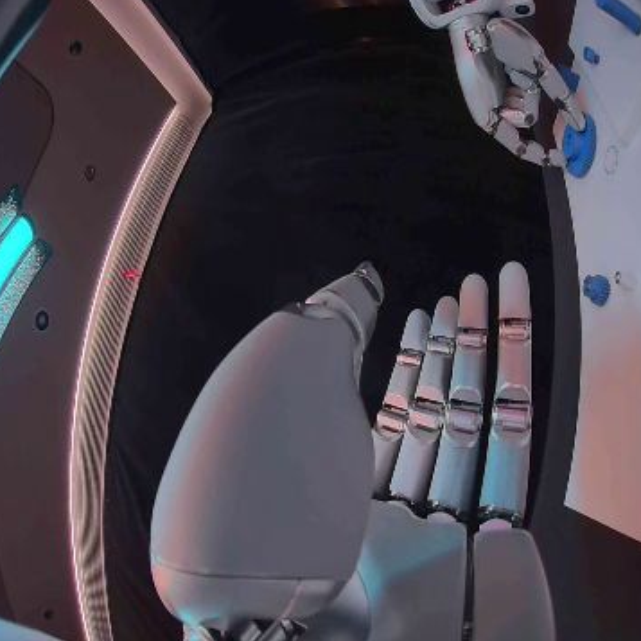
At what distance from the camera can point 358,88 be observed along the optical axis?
0.888 meters

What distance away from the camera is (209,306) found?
33.47 inches

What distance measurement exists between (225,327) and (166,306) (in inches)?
15.53

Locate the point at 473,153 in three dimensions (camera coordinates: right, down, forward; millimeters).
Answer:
(465, -436, 624)

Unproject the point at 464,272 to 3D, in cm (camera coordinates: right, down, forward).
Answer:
(36.3, -10.8, 56.2)

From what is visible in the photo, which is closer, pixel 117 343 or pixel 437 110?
pixel 437 110

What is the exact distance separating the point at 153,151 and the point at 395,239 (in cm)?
145.0

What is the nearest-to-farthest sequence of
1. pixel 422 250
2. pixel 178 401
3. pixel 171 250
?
pixel 422 250
pixel 178 401
pixel 171 250

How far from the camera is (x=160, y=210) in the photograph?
3.982 ft

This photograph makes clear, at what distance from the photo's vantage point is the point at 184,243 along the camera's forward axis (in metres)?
1.022

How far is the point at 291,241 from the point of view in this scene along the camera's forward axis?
0.782m

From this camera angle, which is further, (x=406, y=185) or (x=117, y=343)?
(x=117, y=343)

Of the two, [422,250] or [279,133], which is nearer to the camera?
[422,250]

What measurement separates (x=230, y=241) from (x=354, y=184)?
0.479m

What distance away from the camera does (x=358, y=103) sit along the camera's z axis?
860mm

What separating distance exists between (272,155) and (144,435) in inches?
41.77

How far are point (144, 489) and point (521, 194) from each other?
1.582 metres

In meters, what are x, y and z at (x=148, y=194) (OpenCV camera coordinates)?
(-0.973, -0.591, 1.154)

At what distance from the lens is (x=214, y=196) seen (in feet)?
3.354

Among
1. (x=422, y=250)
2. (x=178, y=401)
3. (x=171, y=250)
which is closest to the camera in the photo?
(x=422, y=250)

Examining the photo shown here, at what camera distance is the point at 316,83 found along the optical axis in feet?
3.253

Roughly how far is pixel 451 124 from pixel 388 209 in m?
0.373

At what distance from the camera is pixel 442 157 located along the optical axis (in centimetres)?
66.3
